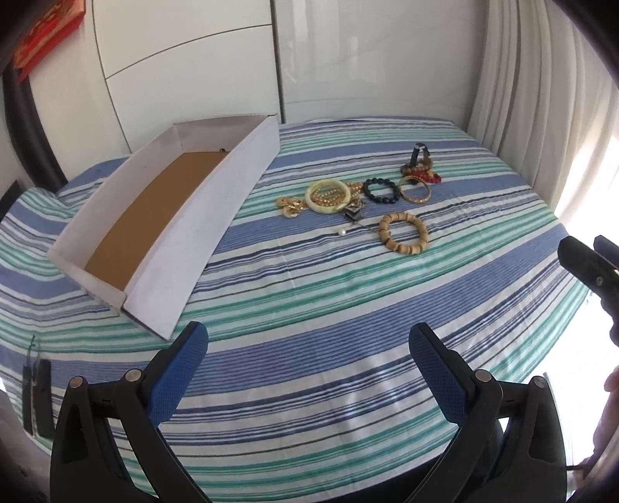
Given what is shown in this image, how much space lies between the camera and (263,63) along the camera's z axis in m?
0.491

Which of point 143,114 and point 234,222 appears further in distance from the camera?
point 143,114

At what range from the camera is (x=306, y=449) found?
18.2cm

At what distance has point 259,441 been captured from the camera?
0.187 metres

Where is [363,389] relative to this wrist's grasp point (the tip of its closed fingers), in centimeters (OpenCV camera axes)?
(6.0, 10.8, 9.0)

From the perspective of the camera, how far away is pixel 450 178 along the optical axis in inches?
17.61

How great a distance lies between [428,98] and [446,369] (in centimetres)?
92.3

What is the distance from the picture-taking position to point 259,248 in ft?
1.145

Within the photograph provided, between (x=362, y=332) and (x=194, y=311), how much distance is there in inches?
8.60

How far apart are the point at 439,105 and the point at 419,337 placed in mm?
944

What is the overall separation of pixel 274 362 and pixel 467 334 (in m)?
0.242

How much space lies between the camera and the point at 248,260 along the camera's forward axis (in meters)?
0.337

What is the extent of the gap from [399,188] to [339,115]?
404 mm

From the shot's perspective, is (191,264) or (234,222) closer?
(191,264)

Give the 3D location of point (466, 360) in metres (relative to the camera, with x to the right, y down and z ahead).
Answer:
(0.194, 0.128, 0.222)

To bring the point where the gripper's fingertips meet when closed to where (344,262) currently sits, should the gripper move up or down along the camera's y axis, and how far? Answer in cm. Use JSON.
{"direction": "up", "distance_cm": 2.6}

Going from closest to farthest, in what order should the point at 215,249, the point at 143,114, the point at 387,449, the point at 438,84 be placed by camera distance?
the point at 387,449
the point at 215,249
the point at 143,114
the point at 438,84

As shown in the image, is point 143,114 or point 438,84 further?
point 438,84

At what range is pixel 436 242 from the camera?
0.343 metres

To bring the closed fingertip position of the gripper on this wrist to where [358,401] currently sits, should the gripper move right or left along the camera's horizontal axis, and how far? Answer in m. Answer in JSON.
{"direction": "right", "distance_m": 0.054}

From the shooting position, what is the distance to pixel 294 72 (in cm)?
52.2

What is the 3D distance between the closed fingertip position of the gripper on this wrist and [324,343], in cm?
14.6

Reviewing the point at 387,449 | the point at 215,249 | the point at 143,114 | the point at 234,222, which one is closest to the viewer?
the point at 387,449

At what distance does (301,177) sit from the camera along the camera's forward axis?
45.8 centimetres

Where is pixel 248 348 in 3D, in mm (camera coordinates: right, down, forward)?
(-69, 109, 259)

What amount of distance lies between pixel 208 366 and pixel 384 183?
43.1cm

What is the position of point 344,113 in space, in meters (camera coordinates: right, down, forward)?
(0.118, -0.455, 0.657)
